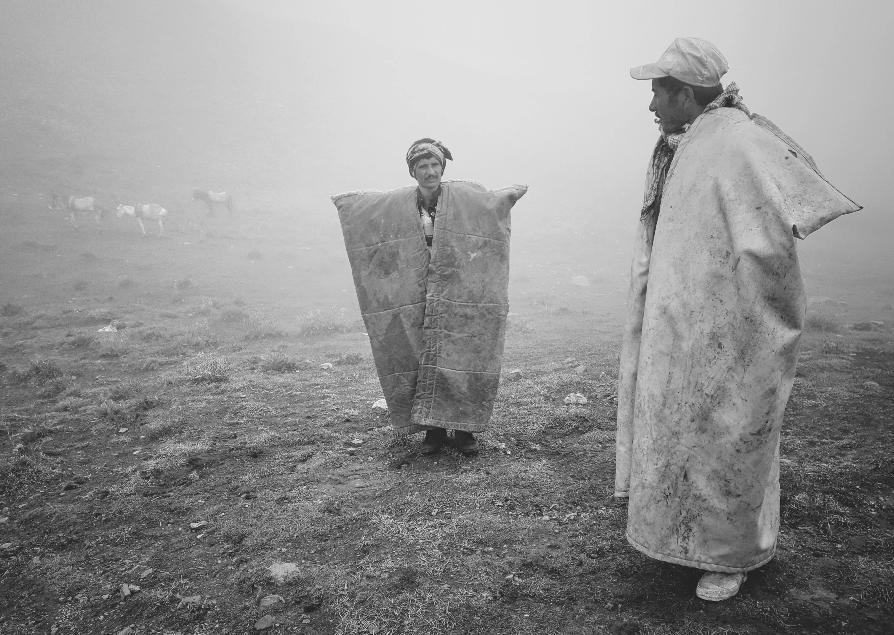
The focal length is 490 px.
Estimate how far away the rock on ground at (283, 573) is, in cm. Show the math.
Edge pixels: (268, 570), (299, 569)
True span ≈ 15.5 cm
Span in the image = √((299 − 268)² + (570 − 569)²) = 31 px
Distance = focal length × true span ÷ span in the image = 490 × 15.5 ÷ 31 = 245.0 cm
